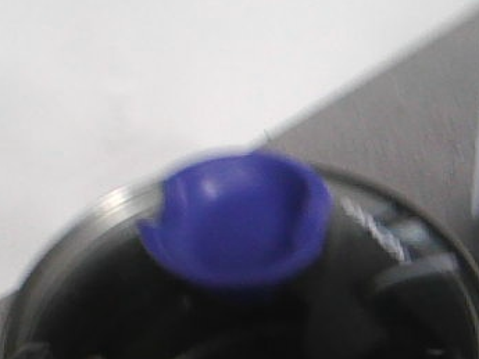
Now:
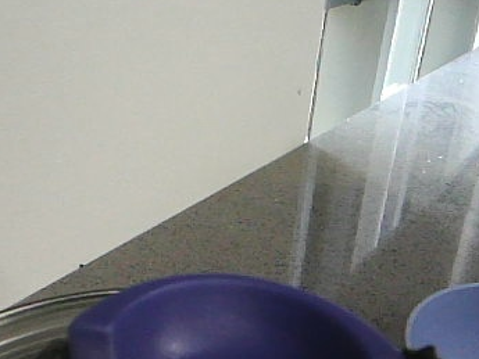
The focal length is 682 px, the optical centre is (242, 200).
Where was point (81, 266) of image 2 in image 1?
[265, 132]
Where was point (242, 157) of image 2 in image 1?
[416, 26]
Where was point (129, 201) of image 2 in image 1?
[304, 76]
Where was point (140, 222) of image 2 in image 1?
[315, 93]
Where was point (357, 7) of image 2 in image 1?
out of view
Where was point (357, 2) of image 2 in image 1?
out of view
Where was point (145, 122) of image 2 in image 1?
[313, 7]
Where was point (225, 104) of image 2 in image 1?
out of view
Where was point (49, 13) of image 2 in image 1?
out of view
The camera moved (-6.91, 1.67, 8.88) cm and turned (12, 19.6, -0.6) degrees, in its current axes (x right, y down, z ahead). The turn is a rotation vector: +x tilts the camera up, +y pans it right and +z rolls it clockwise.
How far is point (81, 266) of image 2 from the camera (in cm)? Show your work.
In image 1: (265, 132)
Lens distortion: small
With the camera's turn undone = (265, 132) rotated by (-12, -19.6, 0.6) degrees = (24, 276)
Disparity in x = 24 - 81 = -57 px
Pixels from centre = 24 - 242 = -218 px
Depth = (focal length * move right - pixels from centre * move ahead) / disparity = (682 * (-6.91) - (-218) * 8.88) / (-57) = (-4712.62 - (-1935.84)) / (-57) = -2776.78 / (-57) = 48.7 cm
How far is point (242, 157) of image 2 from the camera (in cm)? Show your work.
In image 1: (416, 26)
Lens distortion: small
With the camera's turn undone = (416, 26) rotated by (-12, -19.6, 0.6) degrees = (177, 177)
Disparity in x = 177 - 242 = -65 px
Pixels from centre = 177 - 242 = -65 px
Depth = (focal length * move right - pixels from centre * move ahead) / disparity = (682 * (-6.91) - (-65) * 8.88) / (-65) = (-4712.62 - (-577.2)) / (-65) = -4135.42 / (-65) = 63.6 cm
